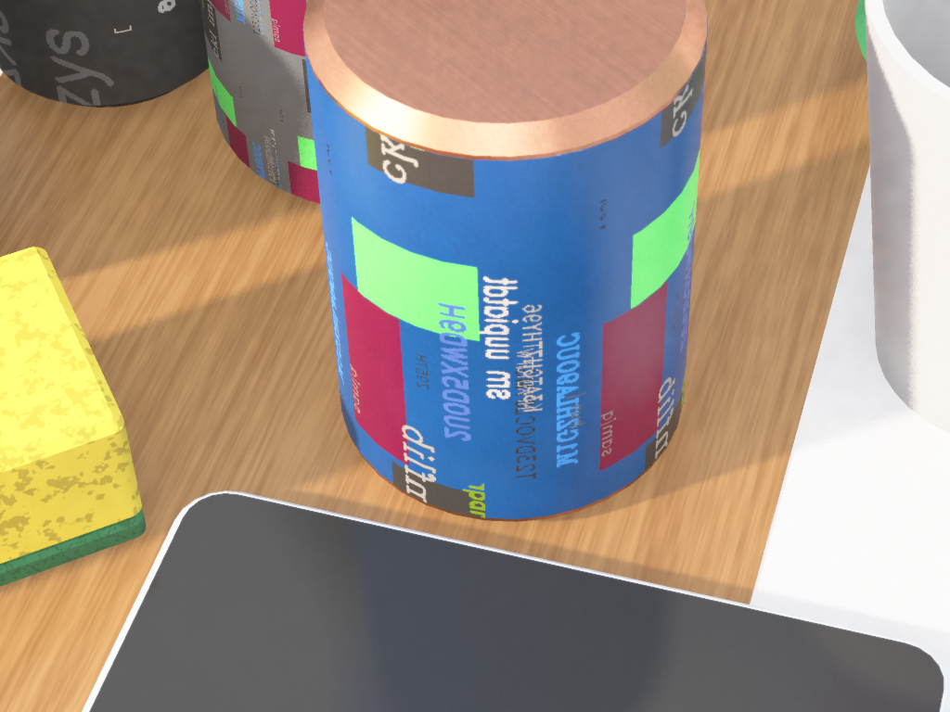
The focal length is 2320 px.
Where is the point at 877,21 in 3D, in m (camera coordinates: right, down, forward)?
(0.075, -0.063, 0.434)

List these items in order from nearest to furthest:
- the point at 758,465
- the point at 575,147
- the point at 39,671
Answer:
the point at 575,147, the point at 39,671, the point at 758,465

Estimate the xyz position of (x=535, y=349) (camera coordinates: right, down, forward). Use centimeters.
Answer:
(1.1, -0.1, 43.8)

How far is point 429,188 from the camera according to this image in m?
0.410

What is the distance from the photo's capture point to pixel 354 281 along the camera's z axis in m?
0.445

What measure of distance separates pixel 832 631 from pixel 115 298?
7.16 inches

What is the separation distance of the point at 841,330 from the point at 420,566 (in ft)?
0.381

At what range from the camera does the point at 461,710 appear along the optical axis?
1.446 ft

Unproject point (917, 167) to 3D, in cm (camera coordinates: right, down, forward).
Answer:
(8.4, -3.6, 44.0)

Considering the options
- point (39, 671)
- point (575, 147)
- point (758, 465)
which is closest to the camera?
point (575, 147)

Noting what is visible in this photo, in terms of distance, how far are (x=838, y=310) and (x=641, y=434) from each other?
7.2 cm

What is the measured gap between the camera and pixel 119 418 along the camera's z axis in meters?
0.456

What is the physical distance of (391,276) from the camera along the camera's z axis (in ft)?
1.420

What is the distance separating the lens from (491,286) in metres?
0.425

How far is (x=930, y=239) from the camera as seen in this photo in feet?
1.482

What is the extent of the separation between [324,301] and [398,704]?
0.380ft

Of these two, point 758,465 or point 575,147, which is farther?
point 758,465

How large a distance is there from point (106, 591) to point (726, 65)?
21.0 centimetres

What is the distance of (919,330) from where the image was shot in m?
0.476

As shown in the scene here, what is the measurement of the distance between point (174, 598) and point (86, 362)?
50 millimetres

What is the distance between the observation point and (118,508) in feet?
1.544

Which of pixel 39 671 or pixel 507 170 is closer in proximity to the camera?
pixel 507 170
